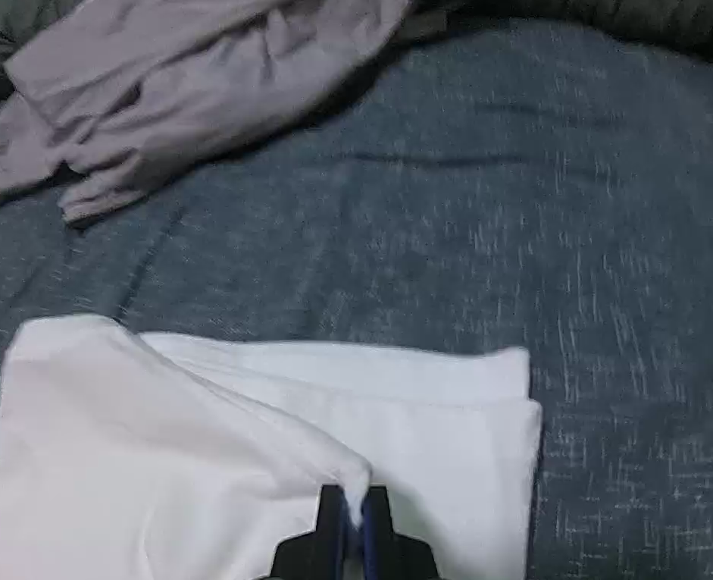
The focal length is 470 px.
- What's the camera depth reading for the bed at pixel [655, 315]?
- From the lens, the bed at pixel [655, 315] is about 19.9 centimetres away.
- If you stretched a string from the spot at pixel [508, 192] straight to the white garment at pixel [140, 490], how long would it be?
- The Euclidean distance from the spot at pixel [508, 192] to the white garment at pixel [140, 490] measures 24.8 centimetres.
- Of the spot at pixel [657, 88] and the white garment at pixel [140, 490], which sits deeper in the scene?
- Looking at the spot at pixel [657, 88] and the white garment at pixel [140, 490], the one further back is the spot at pixel [657, 88].
- Is the spot at pixel [483, 456] more remote from the camera than the spot at pixel [697, 194]? Yes or no?
- no
- Which one's further back, the spot at pixel [379, 288] or the spot at pixel [705, 549]?
- Of the spot at pixel [379, 288] and the spot at pixel [705, 549], the more remote from the camera is the spot at pixel [379, 288].
- Estimate the distance that separates the bed at pixel [655, 315] and the spot at pixel [355, 374].
- The 3D distance between the bed at pixel [655, 315] and the spot at pixel [355, 374] comes to 15.1 centimetres.
